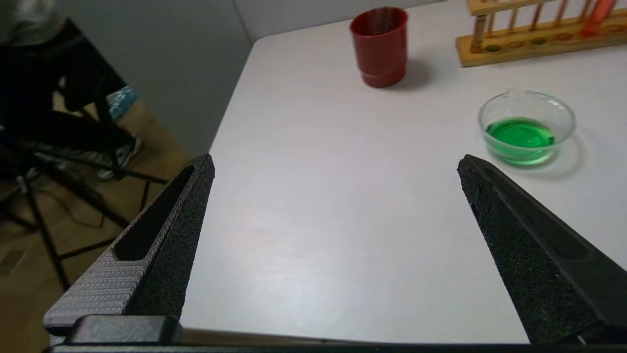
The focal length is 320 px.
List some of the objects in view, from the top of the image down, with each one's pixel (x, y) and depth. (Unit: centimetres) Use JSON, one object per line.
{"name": "red cup", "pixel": [379, 36], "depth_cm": 42.0}
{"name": "wooden test tube rack", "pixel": [485, 46], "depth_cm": 47.2}
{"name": "glass dish", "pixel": [518, 127], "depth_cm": 37.8}
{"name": "black metal stool", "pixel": [21, 159], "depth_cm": 106.5}

